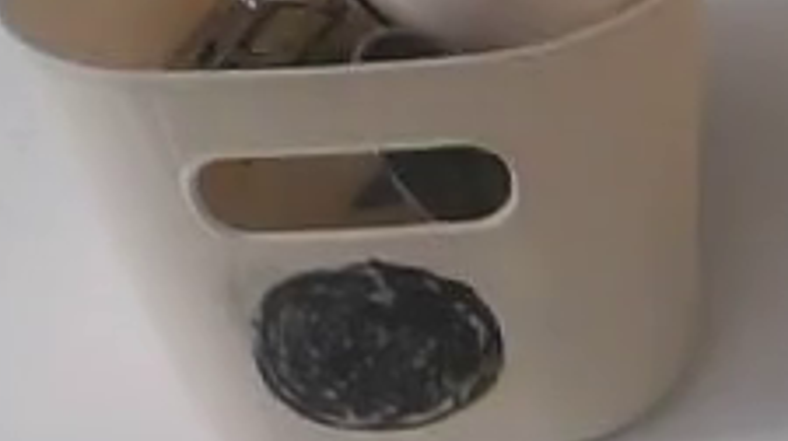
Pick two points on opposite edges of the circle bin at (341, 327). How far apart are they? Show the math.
Physical size ≈ 15.8 cm
Opposite edges: (40, 70), (702, 70)
Size in pixels = 702 − 40 = 662 px
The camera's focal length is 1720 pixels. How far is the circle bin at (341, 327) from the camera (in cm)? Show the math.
Depth = focal length × physical size / size in pixels = 1720 × 15.8 / 662 = 41.1 cm
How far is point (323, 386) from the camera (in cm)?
46.9
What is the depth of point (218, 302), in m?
0.45
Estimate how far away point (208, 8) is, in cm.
56.4
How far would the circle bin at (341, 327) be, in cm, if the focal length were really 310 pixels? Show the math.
Depth = focal length × physical size / size in pixels = 310 × 15.8 / 662 = 7.4 cm
